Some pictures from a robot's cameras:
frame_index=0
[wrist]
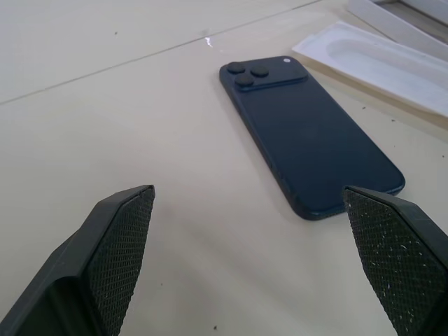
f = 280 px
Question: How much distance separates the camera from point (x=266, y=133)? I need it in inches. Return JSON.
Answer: {"answer_in": 7.0}

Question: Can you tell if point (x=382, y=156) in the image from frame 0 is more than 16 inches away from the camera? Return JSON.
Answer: {"answer": false}

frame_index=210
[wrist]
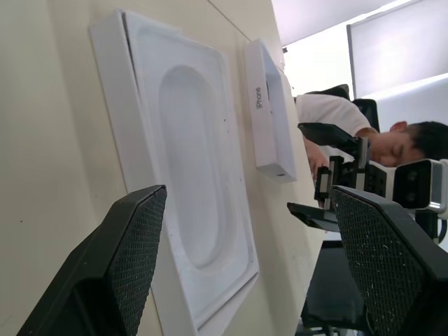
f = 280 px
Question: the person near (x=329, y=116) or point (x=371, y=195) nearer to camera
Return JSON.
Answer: {"answer": "point (x=371, y=195)"}

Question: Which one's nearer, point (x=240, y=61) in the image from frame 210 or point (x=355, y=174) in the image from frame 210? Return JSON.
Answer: {"answer": "point (x=355, y=174) in the image from frame 210"}

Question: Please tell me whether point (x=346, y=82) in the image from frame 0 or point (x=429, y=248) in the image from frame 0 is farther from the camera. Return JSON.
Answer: {"answer": "point (x=346, y=82) in the image from frame 0"}

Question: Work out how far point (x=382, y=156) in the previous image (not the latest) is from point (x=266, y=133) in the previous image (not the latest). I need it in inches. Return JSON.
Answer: {"answer_in": 2.9}

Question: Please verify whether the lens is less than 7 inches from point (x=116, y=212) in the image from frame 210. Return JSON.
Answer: {"answer": true}

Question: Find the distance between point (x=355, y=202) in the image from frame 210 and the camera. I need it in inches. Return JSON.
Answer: {"answer_in": 3.3}

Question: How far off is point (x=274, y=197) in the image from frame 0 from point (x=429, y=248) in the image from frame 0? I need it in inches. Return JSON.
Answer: {"answer_in": 4.0}

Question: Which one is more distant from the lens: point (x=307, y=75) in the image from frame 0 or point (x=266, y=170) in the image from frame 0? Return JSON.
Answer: {"answer": "point (x=307, y=75) in the image from frame 0"}

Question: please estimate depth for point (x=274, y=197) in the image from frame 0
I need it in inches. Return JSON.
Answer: {"answer_in": 6.4}

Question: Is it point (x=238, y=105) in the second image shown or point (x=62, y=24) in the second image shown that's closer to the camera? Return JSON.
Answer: {"answer": "point (x=62, y=24) in the second image shown"}

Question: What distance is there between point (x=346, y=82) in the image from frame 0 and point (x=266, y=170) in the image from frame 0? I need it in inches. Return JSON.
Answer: {"answer_in": 5.2}

